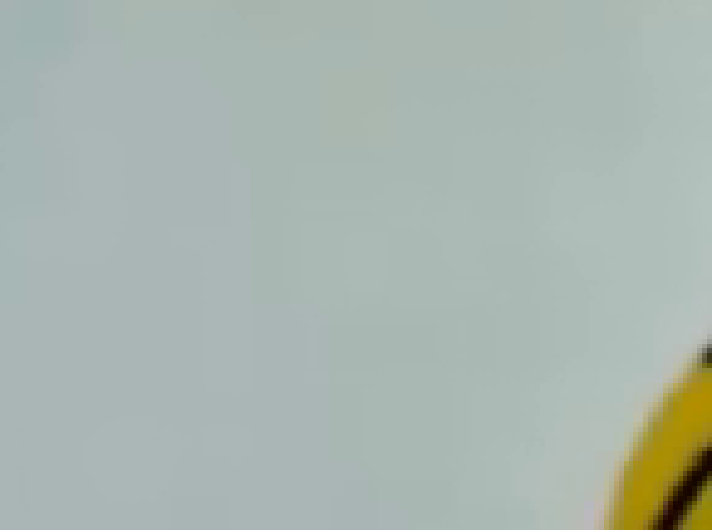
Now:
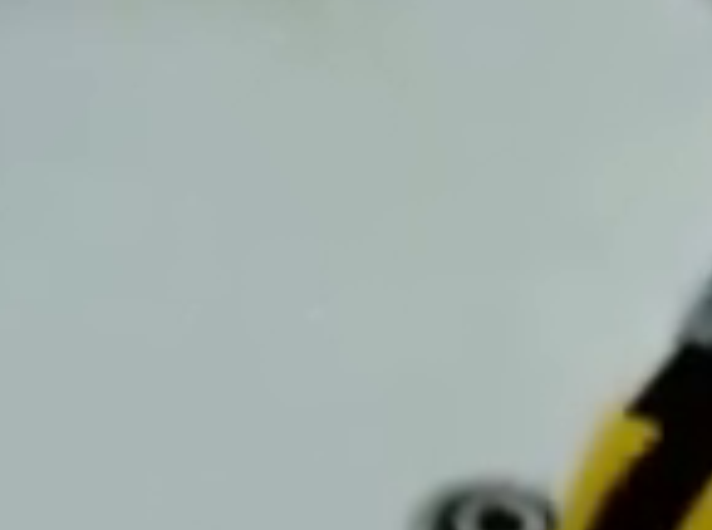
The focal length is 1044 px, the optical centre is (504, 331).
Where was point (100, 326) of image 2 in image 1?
out of view
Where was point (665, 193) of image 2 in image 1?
out of view
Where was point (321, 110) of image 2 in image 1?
[267, 48]
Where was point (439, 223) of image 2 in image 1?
[426, 193]
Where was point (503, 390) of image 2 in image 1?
[537, 478]
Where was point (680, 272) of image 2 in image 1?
out of view
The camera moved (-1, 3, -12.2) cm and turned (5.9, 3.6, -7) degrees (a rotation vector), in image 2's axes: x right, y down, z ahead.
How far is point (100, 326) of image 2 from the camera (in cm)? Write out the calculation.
In image 1: out of view, so can't triangulate
Estimated depth ~ 33.1 cm
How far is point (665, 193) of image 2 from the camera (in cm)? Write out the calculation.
In image 1: out of view, so can't triangulate
Estimated depth ~ 42.8 cm
